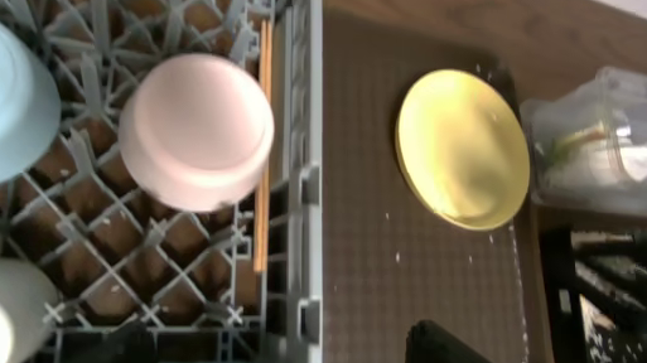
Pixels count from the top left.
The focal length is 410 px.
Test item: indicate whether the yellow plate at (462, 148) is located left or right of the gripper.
right
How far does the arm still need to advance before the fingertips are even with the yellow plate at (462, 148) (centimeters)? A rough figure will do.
38
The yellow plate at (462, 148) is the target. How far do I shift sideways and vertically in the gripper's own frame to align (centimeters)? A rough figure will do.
22 to the right, 8 down
